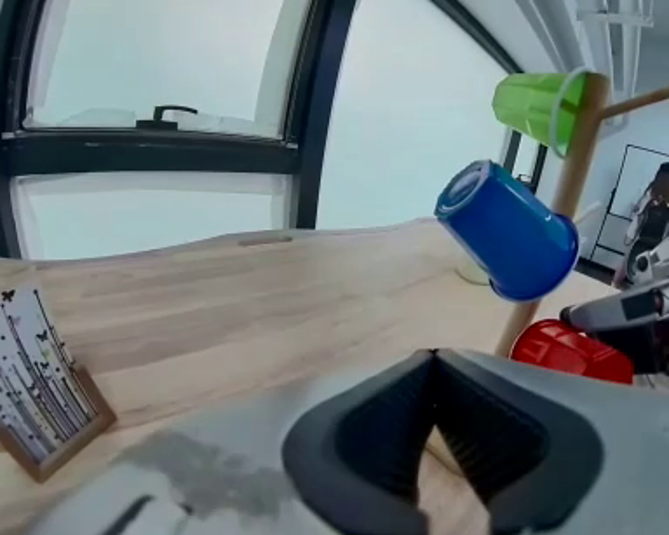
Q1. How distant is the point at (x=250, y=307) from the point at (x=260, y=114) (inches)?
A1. 26.9 inches

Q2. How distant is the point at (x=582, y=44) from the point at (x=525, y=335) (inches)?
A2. 80.4 inches

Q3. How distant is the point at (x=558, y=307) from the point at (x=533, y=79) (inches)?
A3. 19.4 inches

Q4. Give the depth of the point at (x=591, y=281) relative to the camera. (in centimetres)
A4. 52.3 centimetres

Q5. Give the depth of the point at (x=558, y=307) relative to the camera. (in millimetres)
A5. 423 millimetres

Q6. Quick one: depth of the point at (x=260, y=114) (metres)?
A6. 0.800 metres

